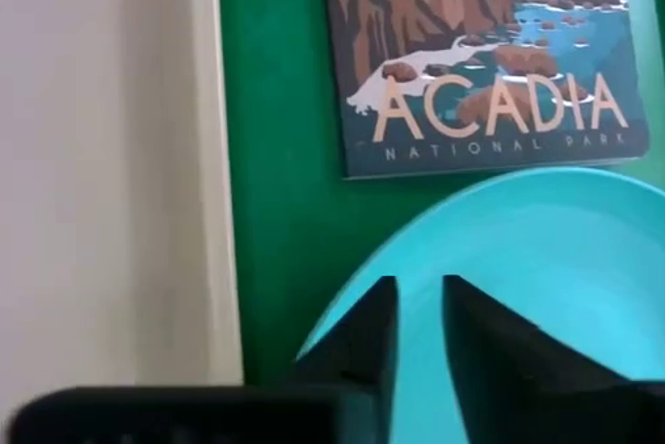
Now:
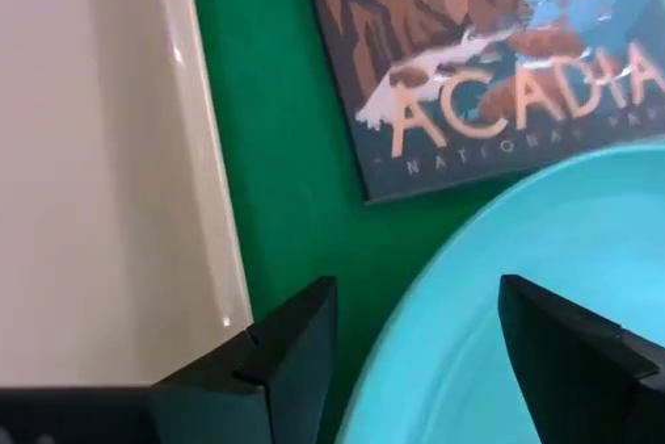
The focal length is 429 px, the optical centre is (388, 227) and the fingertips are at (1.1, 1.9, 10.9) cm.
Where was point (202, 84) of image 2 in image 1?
[216, 54]
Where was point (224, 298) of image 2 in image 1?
[214, 266]
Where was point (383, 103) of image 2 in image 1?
[373, 91]
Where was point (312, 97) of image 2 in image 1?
[311, 75]
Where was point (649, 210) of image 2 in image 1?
[583, 223]
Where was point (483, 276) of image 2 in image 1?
[429, 260]
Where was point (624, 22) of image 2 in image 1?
[598, 53]
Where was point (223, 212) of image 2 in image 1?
[222, 180]
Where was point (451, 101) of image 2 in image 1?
[433, 100]
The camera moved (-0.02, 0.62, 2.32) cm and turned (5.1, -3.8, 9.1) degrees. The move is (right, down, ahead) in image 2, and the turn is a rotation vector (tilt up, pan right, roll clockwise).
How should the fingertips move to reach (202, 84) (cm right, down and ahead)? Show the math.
Same point in image 1: (216, 54)
Lens distortion: small
With the camera's turn undone = (216, 54) rotated by (-5.1, 3.8, -9.1) degrees = (232, 126)
Shift in y = 126 - 84 = 42 px
Pixels from centre = 126 - 227 = -101 px
Depth = (focal length × move down - pixels from centre × move ahead) / shift = (429 × 0.62 - (-101) × 2.32) / 42 = (265.98 - (-234.32)) / 42 = 500.3 / 42 = 11.9 cm
Right of the camera = (x - centre x) × depth / focal length = (202 - 388) × 11.9 / 429 = -5.2 cm
Down from the camera = (y - centre y) × depth / focal length = (84 - 227) × 11.9 / 429 = -4.0 cm
Offset = (right, down, depth) - fingertips = (-5.2, -4.0, 11.9) - (1.1, 1.9, 10.9) = (-6.3, -5.9, 1.0) cm
Would closing now pinch that exact spot? no
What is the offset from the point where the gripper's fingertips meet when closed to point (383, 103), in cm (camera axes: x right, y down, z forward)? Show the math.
Same point in image 1: (373, 91)
Lens distortion: small
With the camera's turn undone = (373, 91) rotated by (-5.1, 3.8, -9.1) degrees = (384, 134)
Shift in y = 134 - 103 = 31 px
Pixels from centre = 134 - 227 = -93 px
Depth = (focal length × move down - pixels from centre × move ahead) / shift = (429 × 0.62 - (-93) × 2.32) / 31 = (265.98 - (-215.76)) / 31 = 481.74 / 31 = 15.5 cm
Right of the camera = (x - centre x) × depth / focal length = (383 - 388) × 15.5 / 429 = -0.2 cm
Down from the camera = (y - centre y) × depth / focal length = (103 - 227) × 15.5 / 429 = -4.5 cm
Offset = (right, down, depth) - fingertips = (-0.2, -4.5, 15.5) - (1.1, 1.9, 10.9) = (-1.3, -6.4, 4.6) cm
Would closing now pinch that exact spot? no
